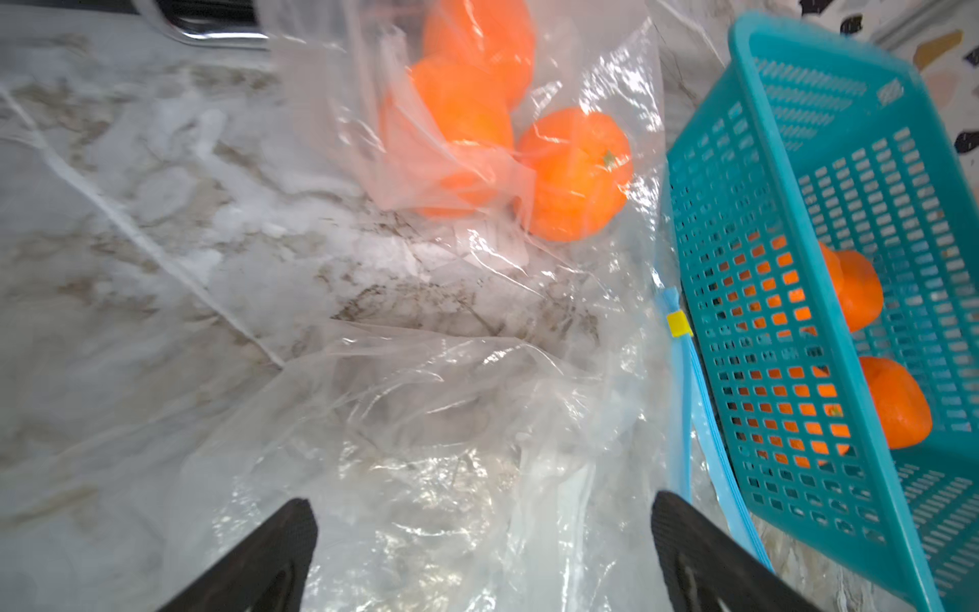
- How much higher or lower than the tool line is the orange near [576, 145], as seen by the wrist camera (cm)?
= up 8.2
- How far in the gripper's pointing direction does the orange near [576, 145] lie beyond the fingertips (cm)? Number only.
= 14.7
- Does the orange near [576, 145] lie on the left-hand or right-hand side of the gripper?
= right
